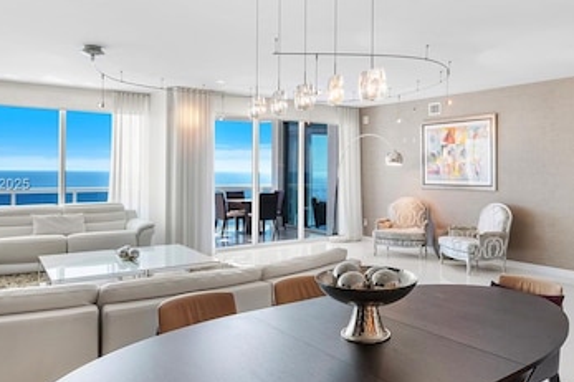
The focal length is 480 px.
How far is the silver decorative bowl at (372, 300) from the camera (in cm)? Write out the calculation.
Opposite edges: (316, 282), (418, 282)
True size ≈ 38.3 cm
Size in pixels = 418 - 316 = 102 px
Depth = focal length · true size / size in pixels = 480 · 38.3 / 102 = 180.2 cm
